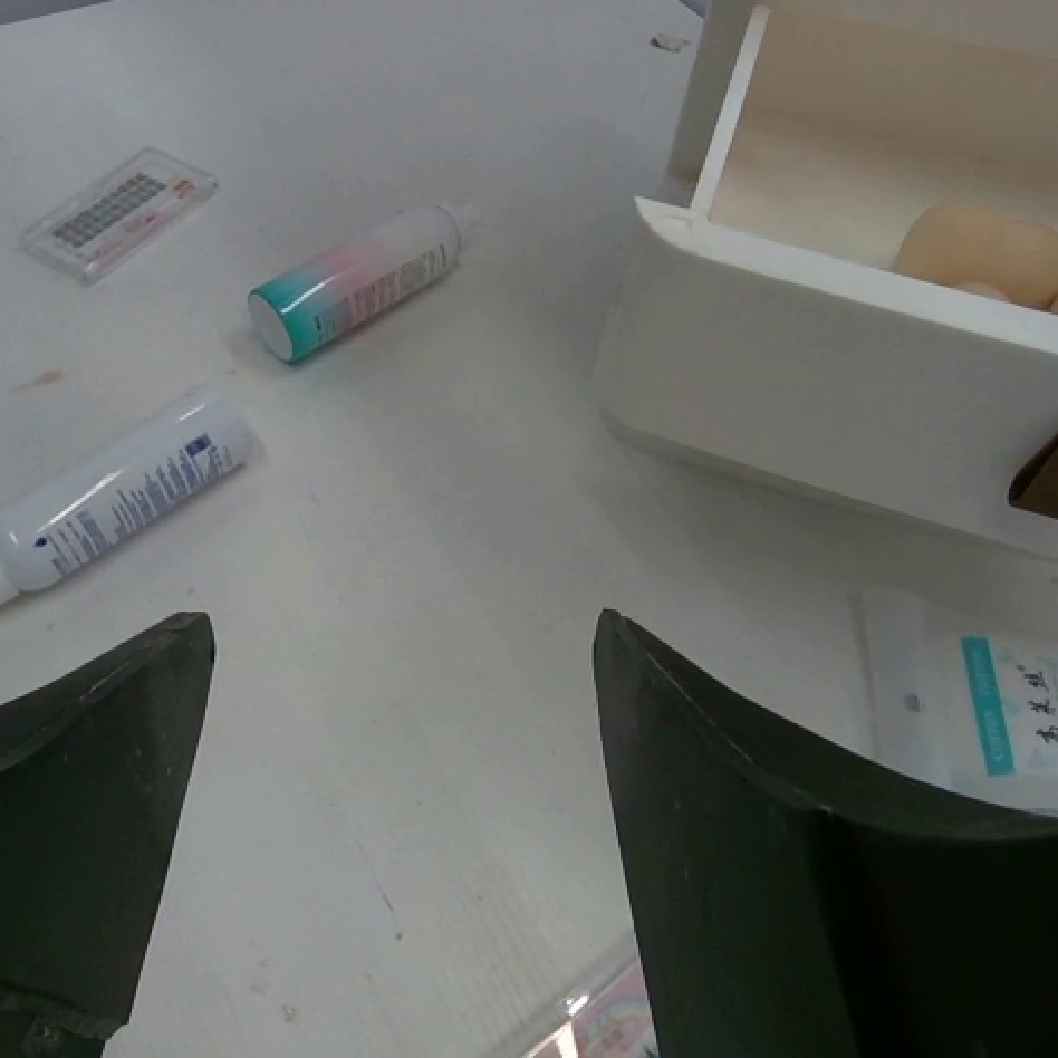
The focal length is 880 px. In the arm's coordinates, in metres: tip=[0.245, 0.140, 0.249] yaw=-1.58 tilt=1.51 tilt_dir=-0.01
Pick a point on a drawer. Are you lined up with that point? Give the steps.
Drawer: at (766, 347)
Spot straight below the gripper: (394, 931)
Offset right in the picture ≈ 0.100 m
Offset up in the picture ≈ 0.116 m
Picture right, in the arm's axes = (cos(yaw), sin(yaw)) = (cos(-1.58), sin(-1.58)) = (-0.009, -1.000)
Picture up, in the arm's axes = (-sin(yaw), cos(yaw)) = (1.000, -0.009)
Move = offset right × picture right + offset up × picture up = 0.100 × (-0.009, -1.000) + 0.116 × (1.000, -0.009) = (0.115, -0.101) m
Target = tip + move = (0.245, 0.140) + (0.115, -0.101) = (0.360, 0.039) m
Distance to move = √(0.115² + (-0.101)²) = 0.153 m
Lined up (within 0.02 m)? 0.153 ≥ 0.02, so no
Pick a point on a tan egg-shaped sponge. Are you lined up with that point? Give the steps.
Tan egg-shaped sponge: at (960, 242)
Spot straight below the gripper: (394, 931)
Offset right in the picture ≈ 0.175 m
Offset up in the picture ≈ 0.169 m
Picture right, in the arm's axes = (cos(yaw), sin(yaw)) = (cos(-1.58), sin(-1.58)) = (-0.009, -1.000)
Picture up, in the arm's axes = (-sin(yaw), cos(yaw)) = (1.000, -0.009)
Move = offset right × picture right + offset up × picture up = 0.175 × (-0.009, -1.000) + 0.169 × (1.000, -0.009) = (0.167, -0.177) m
Target = tip + move = (0.245, 0.140) + (0.167, -0.177) = (0.412, -0.037) m
Distance to move = √(0.167² + (-0.177)²) = 0.243 m
Lined up (within 0.02 m)? 0.243 ≥ 0.02, so no
